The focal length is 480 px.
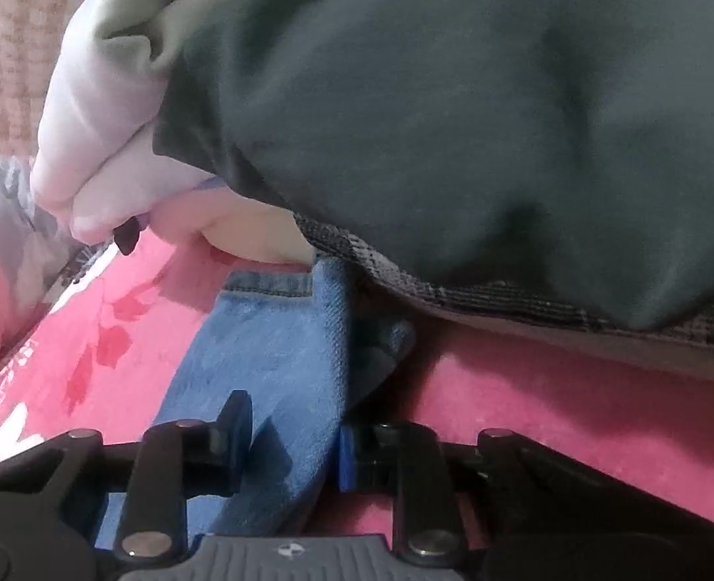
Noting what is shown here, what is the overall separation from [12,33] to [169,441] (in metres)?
0.140

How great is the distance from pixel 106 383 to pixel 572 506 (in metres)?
0.287

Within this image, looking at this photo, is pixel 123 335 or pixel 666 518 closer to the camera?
pixel 666 518

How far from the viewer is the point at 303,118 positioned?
6.5 cm

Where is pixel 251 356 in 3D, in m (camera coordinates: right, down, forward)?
(-0.034, 0.021, 0.155)

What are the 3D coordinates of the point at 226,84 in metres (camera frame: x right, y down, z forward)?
(-0.020, -0.033, 0.072)

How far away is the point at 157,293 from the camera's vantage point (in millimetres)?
329

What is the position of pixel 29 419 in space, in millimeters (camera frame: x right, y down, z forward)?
(-260, 106, 322)

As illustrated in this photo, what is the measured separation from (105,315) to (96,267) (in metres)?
0.177

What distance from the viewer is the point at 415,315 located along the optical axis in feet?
0.495

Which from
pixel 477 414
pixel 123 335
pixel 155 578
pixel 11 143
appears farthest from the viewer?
pixel 123 335

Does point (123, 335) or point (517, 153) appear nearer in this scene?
point (517, 153)

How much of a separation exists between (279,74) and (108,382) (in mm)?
269

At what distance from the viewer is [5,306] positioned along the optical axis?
507 millimetres

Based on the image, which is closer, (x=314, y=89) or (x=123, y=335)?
(x=314, y=89)

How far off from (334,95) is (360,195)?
0.046 ft

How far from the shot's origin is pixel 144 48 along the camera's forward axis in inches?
3.13

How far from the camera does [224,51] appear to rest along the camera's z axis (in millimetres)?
72

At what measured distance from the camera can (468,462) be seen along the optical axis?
83 millimetres

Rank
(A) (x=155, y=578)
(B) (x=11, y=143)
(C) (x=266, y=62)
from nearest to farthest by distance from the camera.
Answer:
1. (A) (x=155, y=578)
2. (C) (x=266, y=62)
3. (B) (x=11, y=143)

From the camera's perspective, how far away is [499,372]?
118 millimetres

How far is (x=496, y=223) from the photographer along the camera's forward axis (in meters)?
0.056
